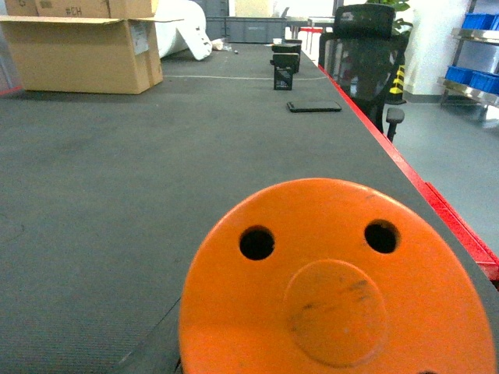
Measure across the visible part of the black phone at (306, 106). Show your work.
Actual span ≈ 17.1 cm
Edge pixels: (288, 107), (340, 106)
Span in pixels = √((340 - 288)² + (107 - 106)²) = 52 px
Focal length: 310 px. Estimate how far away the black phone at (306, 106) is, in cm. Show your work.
Distance from the camera = focal length × actual span / span in pixels = 310 × 17.1 / 52 = 101.9 cm
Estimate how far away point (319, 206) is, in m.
0.087
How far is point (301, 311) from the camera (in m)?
0.076
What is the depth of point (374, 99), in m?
1.831
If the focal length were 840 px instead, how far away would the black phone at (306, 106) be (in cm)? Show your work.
Distance from the camera = focal length × actual span / span in pixels = 840 × 17.1 / 52 = 276.2 cm
